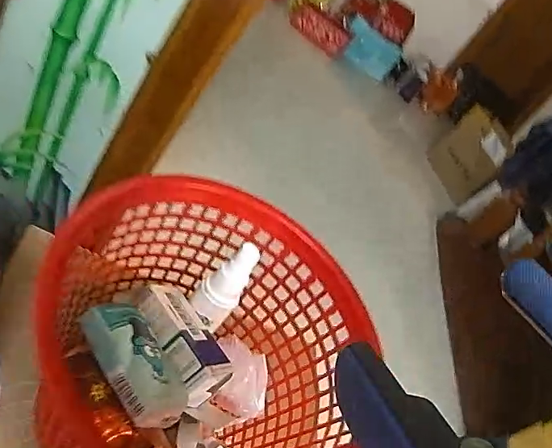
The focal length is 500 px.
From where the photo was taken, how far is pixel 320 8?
3.370m

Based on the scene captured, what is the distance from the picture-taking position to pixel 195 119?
187.0 centimetres

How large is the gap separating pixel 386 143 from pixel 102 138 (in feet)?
8.156

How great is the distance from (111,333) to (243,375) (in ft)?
0.359

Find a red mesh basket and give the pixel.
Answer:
(301,298)

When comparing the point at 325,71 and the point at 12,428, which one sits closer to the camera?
the point at 12,428

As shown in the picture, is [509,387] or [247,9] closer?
[247,9]

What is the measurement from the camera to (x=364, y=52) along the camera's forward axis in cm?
345.7

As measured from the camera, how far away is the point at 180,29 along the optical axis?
365 mm

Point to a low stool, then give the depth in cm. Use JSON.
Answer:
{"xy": [18, 274], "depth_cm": 36.3}

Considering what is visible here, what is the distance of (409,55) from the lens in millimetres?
3938

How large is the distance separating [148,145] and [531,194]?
228.4cm

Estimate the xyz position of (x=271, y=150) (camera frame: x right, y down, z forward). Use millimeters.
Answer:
(-15, -308, 2067)

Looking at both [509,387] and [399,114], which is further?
[399,114]

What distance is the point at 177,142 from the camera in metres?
1.708

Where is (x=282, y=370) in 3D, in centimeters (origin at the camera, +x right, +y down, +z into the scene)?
(0.7, 10.6, 35.3)

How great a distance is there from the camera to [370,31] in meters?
3.375

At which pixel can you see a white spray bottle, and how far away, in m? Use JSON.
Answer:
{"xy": [230, 284], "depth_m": 0.327}

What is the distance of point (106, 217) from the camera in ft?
0.838

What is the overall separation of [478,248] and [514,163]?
0.551 m
